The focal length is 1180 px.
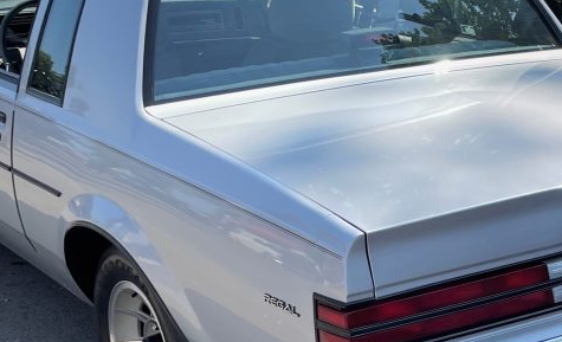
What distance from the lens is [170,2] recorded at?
3.88 metres

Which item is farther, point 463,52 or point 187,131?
point 463,52

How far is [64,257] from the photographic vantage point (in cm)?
402

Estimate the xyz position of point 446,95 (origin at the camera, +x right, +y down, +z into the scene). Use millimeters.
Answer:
(529, -242, 3739)

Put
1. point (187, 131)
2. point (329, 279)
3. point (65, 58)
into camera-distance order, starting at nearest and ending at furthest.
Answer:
point (329, 279), point (187, 131), point (65, 58)

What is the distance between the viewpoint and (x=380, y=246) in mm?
2748

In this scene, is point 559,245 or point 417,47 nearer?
point 559,245

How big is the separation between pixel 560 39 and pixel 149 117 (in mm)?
1764

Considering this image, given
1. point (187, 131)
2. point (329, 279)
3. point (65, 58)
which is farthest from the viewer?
point (65, 58)

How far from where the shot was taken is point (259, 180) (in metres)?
3.05

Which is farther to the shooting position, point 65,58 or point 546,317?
point 65,58

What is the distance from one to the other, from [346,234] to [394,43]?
4.85ft

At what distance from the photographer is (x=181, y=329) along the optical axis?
3.40 m

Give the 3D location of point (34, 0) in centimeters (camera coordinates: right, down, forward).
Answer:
(-105, -73, 510)

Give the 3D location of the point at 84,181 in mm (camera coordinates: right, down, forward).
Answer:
(-622, 34, 3777)

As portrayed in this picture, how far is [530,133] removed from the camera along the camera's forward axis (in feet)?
11.0

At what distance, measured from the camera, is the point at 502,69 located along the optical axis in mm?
4095

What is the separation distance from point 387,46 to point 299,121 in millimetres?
711

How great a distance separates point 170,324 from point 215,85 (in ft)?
2.58

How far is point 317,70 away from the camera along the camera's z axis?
389cm

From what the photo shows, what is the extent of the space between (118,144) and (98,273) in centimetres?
49

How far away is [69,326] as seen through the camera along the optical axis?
16.1ft

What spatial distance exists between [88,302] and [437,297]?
68.8 inches
